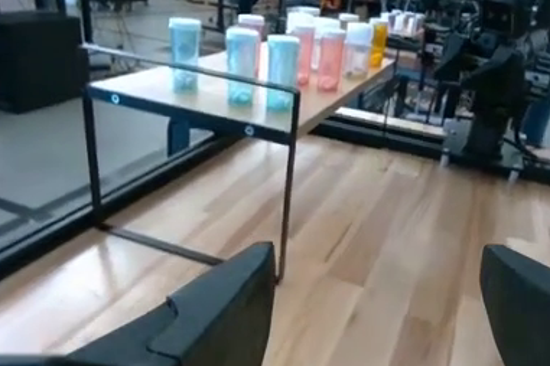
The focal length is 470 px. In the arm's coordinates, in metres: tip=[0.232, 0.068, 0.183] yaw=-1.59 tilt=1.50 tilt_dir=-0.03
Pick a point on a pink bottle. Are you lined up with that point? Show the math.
Pink bottle: pixel (331, 35)
Where the gripper would land, going straight down: below the picture
Error right in the picture ≈ -0.025 m
Error up in the picture ≈ 0.391 m
Picture right, in the arm's axes = (cos(yaw), sin(yaw)) = (cos(-1.59), sin(-1.59)) = (-0.019, -1.000)
Picture up, in the arm's axes = (-sin(yaw), cos(yaw)) = (1.000, -0.019)
Move = error right × picture right + error up × picture up = -0.025 × (-0.019, -1.000) + 0.391 × (1.000, -0.019) = (0.391, 0.018) m
Goal = tip + move = (0.232, 0.068) + (0.391, 0.018) = (0.623, 0.086) m
Distance to move = √(0.391² + 0.018²) = 0.391 m
Lined up (within 0.02 m)? 0.391 ≥ 0.02, so no
